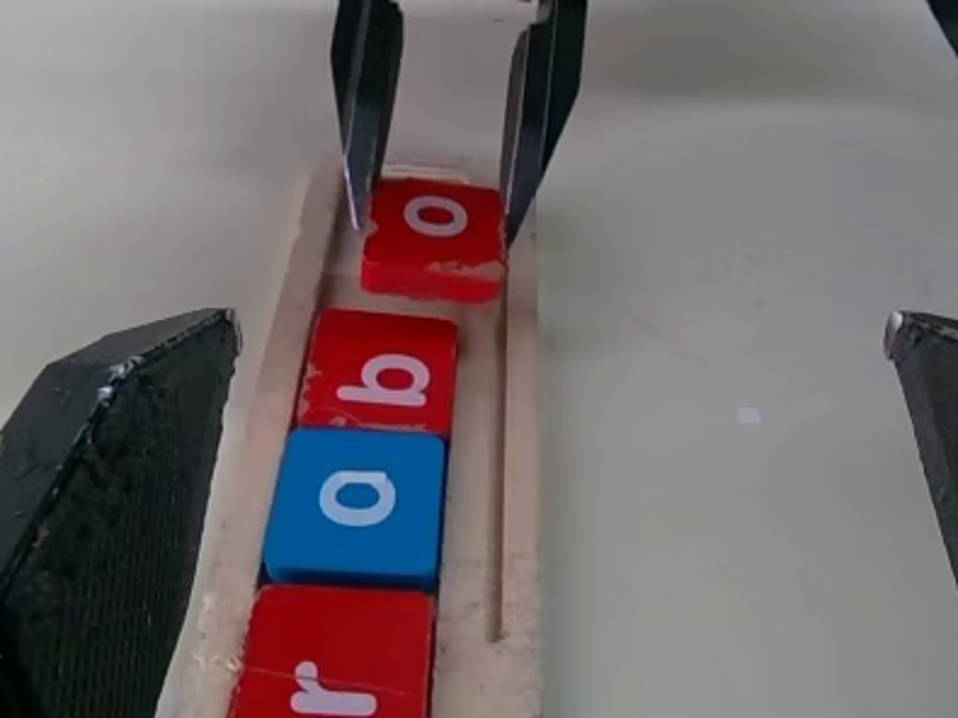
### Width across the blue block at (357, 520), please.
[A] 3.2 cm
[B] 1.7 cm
[A] 3.2 cm

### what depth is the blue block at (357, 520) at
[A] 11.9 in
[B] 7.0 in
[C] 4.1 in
[B] 7.0 in

